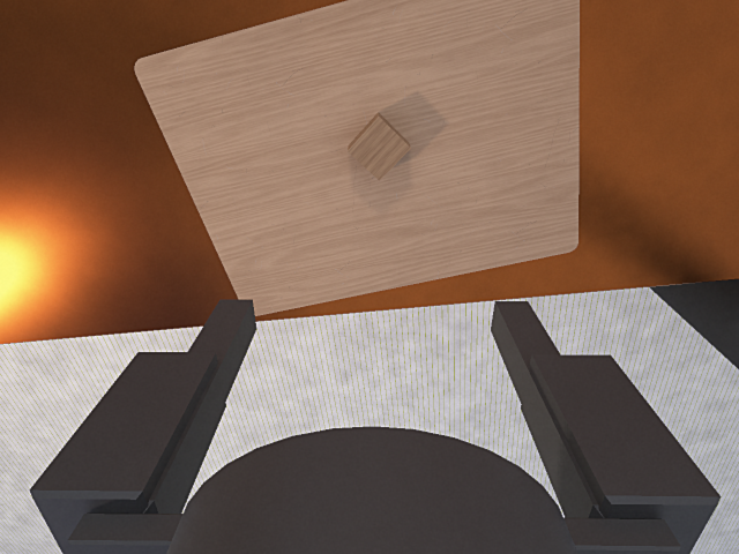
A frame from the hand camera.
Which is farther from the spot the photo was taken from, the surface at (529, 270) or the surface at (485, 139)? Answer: surface at (529, 270)
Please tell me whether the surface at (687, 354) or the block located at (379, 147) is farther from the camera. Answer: surface at (687, 354)
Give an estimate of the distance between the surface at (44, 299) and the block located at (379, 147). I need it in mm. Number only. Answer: 350
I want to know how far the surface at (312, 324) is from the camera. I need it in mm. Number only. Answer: 1225
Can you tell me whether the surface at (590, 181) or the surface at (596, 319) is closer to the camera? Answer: surface at (590, 181)
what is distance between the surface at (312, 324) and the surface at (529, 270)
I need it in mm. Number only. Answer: 888
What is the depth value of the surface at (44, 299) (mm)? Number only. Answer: 416
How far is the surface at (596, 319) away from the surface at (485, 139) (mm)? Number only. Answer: 1059
